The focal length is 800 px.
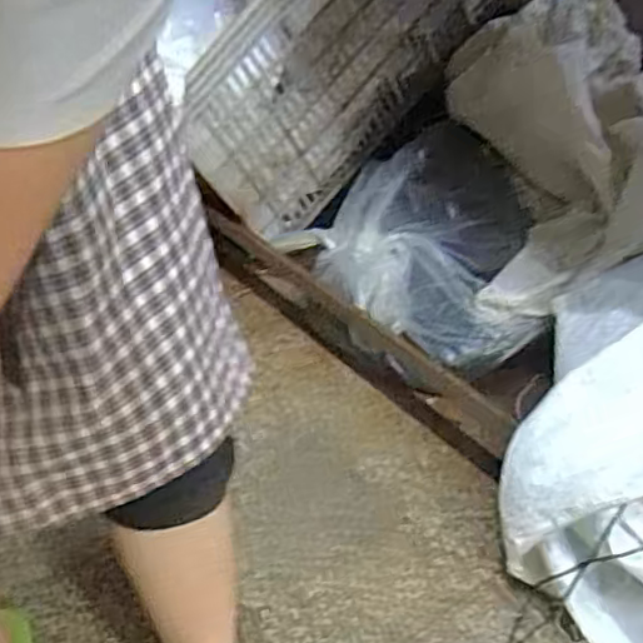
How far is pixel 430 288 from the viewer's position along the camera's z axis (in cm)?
132.4

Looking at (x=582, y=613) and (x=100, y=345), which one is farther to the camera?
(x=582, y=613)

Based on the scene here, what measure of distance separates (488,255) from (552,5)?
0.45m

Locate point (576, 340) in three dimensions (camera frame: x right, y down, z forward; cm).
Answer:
(34.9, 3.0, 111.8)

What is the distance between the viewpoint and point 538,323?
1.25m

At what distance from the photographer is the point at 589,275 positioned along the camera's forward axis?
49.74 inches

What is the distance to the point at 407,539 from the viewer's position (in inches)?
41.79

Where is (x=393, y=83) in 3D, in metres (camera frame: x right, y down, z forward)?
(0.135, -0.447, 1.610)

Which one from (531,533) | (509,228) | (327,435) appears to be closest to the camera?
(531,533)

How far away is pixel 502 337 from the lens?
4.066ft

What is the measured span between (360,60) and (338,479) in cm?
79.6

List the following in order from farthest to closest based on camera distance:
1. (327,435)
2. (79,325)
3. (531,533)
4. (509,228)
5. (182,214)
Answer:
(509,228) → (327,435) → (531,533) → (182,214) → (79,325)

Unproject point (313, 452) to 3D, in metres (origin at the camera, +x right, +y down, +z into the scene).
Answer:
(-0.013, 0.199, 1.194)

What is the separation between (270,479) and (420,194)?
0.61 metres

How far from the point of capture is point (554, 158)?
1399 millimetres

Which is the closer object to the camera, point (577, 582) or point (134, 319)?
point (134, 319)

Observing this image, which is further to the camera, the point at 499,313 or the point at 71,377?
the point at 499,313

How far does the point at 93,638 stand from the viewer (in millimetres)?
917

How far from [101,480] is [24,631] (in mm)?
470

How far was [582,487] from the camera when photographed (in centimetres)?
87.1

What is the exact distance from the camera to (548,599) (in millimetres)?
949

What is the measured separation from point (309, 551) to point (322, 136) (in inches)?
31.34
